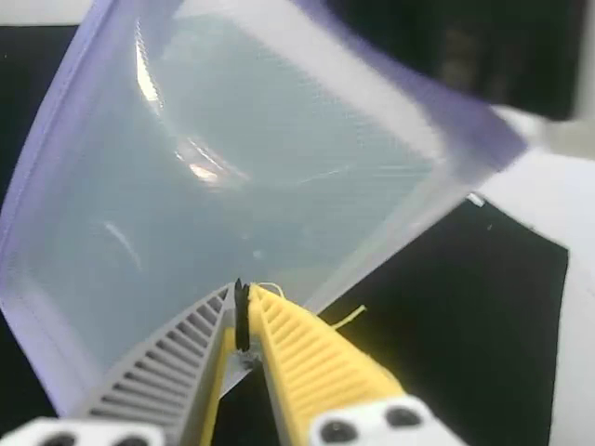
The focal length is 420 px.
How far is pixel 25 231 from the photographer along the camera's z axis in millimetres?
189

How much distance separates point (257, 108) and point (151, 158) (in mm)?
51

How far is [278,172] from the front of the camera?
0.164 metres

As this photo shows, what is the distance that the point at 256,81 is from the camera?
0.172 metres

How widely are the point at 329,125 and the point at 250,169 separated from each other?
0.035 m

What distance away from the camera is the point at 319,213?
6.18 inches

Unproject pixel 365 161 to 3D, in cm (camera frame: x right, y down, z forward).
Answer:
(2.9, -2.0, 15.4)

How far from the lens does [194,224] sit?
16.8 centimetres

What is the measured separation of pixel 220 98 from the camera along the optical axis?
0.176 m

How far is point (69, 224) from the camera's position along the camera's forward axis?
0.607 ft

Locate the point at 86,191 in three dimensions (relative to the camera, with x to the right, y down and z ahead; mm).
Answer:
(-87, -11, 185)

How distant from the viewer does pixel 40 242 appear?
18.7cm

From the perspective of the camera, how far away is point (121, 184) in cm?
18.1

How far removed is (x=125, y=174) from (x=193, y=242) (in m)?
0.045

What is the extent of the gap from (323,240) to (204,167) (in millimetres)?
58

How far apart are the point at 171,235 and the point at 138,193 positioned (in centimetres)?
2.5

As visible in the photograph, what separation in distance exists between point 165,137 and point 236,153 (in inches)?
1.34

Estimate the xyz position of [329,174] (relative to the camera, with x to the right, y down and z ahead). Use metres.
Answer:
(0.016, -0.016, 0.158)
